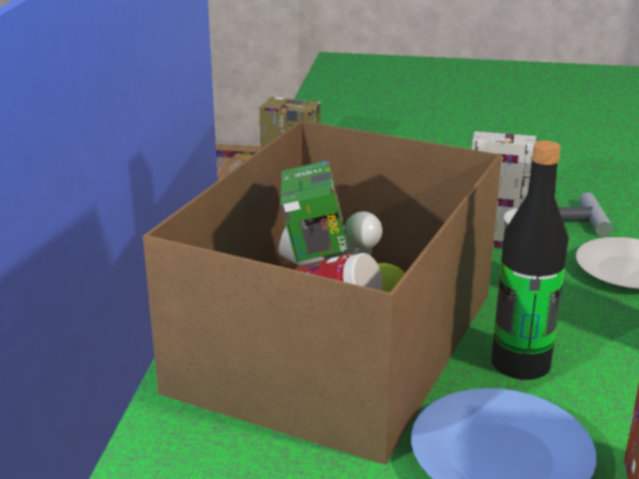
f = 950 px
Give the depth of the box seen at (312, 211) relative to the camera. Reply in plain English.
Relative to the camera, the box seen at (312, 211) sits at a depth of 114.3 cm.

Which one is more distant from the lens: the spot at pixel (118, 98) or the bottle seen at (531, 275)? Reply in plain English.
Checking the spot at pixel (118, 98) against the bottle seen at (531, 275), the farther from the camera turns out to be the spot at pixel (118, 98).

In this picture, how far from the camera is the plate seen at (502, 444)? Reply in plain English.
The plate seen at (502, 444) appears at a camera distance of 108.5 cm.

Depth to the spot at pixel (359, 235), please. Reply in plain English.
In this image, the depth of the spot at pixel (359, 235) is roughly 118.9 cm.

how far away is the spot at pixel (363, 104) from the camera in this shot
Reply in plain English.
From the viewpoint of this photo, the spot at pixel (363, 104) is 208.8 cm away.

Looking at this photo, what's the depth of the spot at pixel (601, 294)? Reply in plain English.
The camera sees the spot at pixel (601, 294) at a depth of 138.1 cm.

